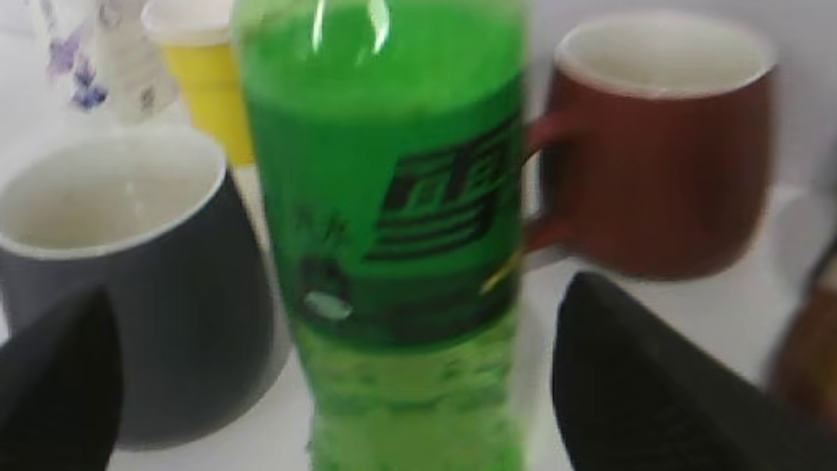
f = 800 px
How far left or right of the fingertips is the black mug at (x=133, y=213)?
left by 0.072m
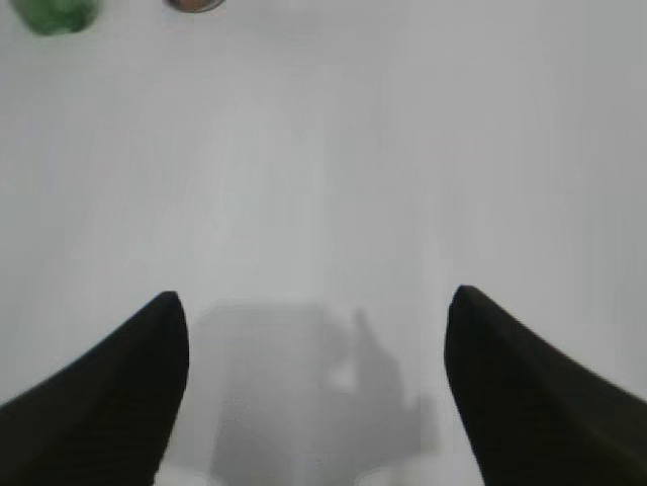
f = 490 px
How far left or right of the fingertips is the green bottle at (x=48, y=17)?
left by 0.210m
